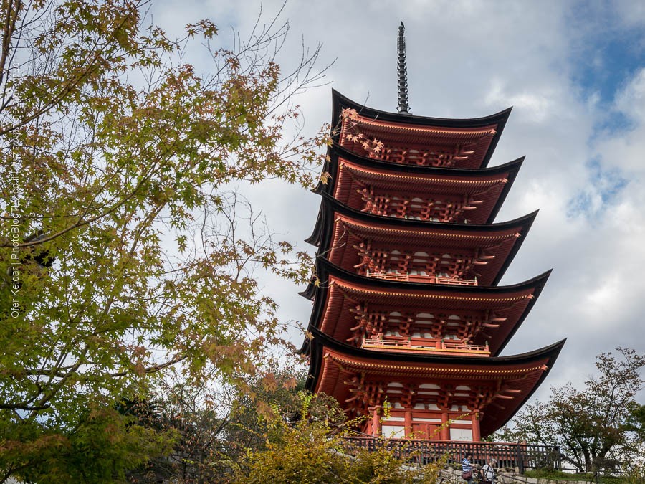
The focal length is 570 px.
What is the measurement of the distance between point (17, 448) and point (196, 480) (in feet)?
22.4

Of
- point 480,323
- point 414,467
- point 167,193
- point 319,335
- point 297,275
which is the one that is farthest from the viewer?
point 480,323

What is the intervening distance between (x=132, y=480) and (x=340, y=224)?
35.0ft

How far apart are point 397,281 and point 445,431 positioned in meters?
4.70

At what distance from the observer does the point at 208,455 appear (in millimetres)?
14516

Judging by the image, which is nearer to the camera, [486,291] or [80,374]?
[80,374]

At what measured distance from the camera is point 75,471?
7480mm

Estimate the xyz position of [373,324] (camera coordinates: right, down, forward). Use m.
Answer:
(1.68, 2.71, 18.83)

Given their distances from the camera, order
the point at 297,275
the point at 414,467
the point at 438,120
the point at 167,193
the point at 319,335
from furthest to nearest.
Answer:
the point at 438,120 > the point at 319,335 > the point at 414,467 > the point at 297,275 > the point at 167,193

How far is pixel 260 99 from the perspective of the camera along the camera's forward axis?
7.45 meters

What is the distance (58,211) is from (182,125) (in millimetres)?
1990

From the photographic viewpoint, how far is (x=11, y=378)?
7.30m

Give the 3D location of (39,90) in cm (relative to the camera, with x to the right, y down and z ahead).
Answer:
(-355, -190, 721)

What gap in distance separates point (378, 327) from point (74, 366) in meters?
12.6

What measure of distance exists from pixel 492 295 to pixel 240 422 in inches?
348

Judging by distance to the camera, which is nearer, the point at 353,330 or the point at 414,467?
the point at 414,467

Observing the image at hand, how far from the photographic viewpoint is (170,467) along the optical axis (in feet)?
50.8

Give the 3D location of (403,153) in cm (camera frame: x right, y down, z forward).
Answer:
(324, -354, 2303)

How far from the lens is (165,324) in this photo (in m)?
7.55

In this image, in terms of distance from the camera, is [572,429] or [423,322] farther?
[572,429]

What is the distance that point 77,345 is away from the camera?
7.31 meters

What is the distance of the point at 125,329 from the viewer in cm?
740

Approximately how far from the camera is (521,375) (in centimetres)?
1738
